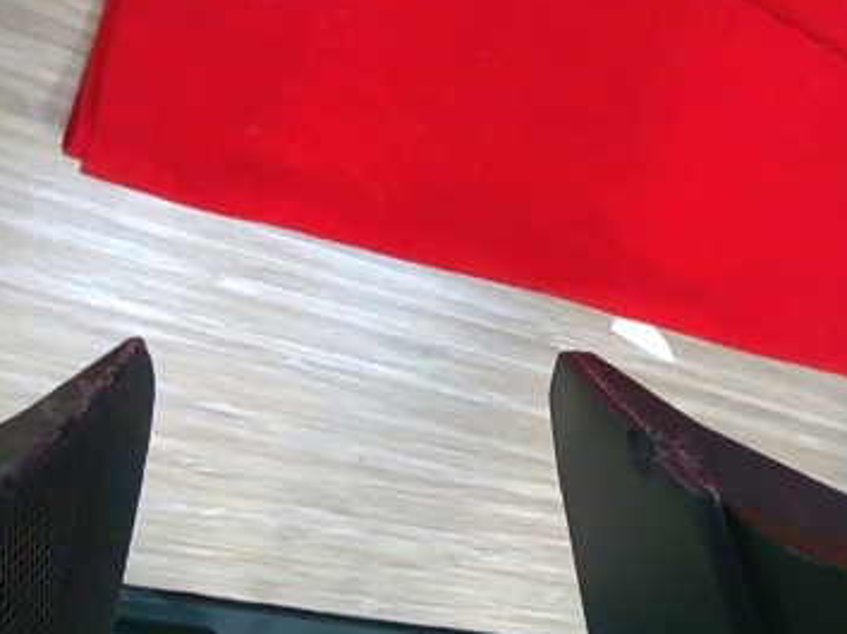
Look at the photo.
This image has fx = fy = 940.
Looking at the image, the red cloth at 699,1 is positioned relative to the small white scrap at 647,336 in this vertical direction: up.
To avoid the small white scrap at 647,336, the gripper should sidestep left.
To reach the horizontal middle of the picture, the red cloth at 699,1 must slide left.
